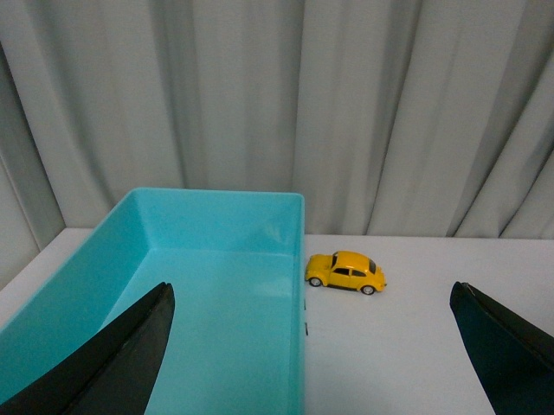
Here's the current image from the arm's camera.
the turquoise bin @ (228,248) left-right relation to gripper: left
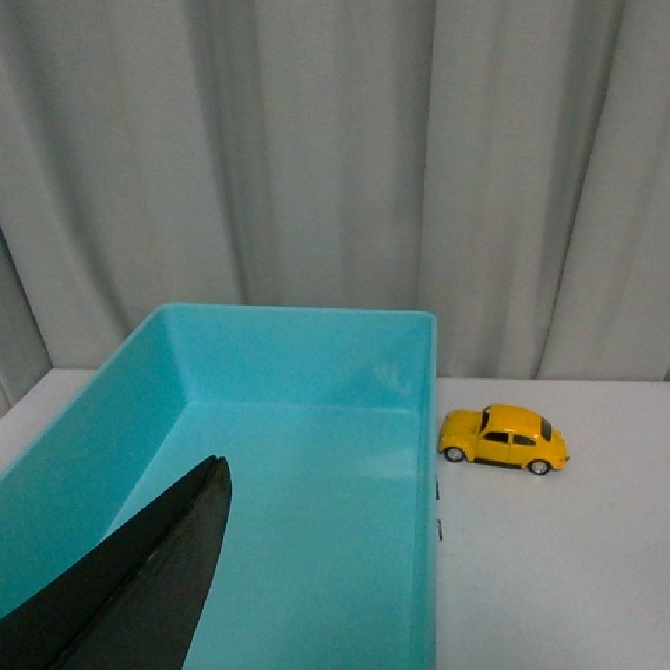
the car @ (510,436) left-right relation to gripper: right
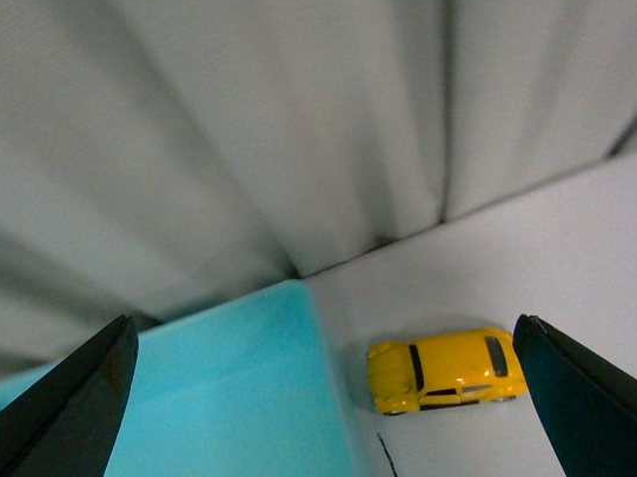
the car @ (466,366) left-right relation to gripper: right
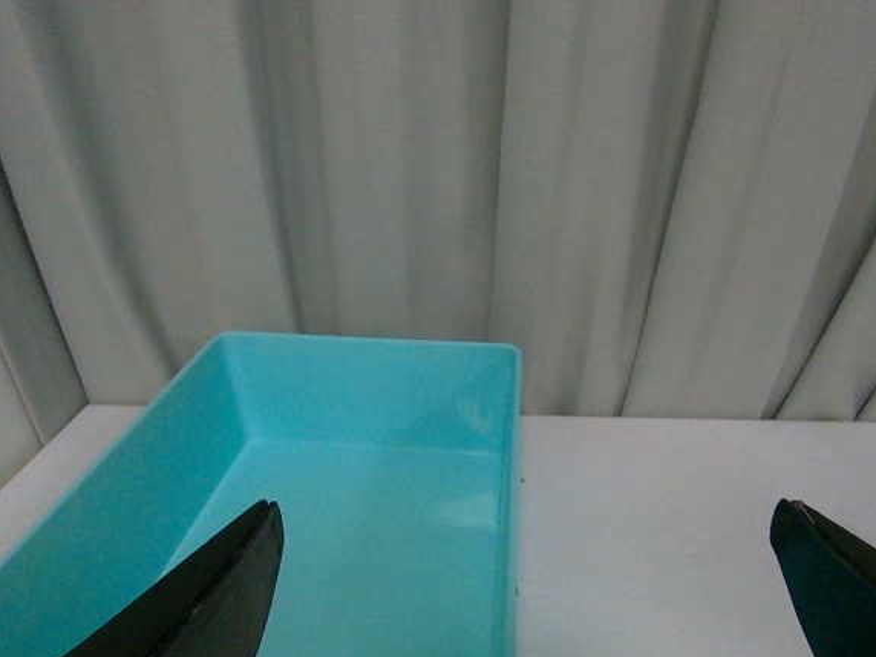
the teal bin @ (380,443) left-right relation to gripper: left
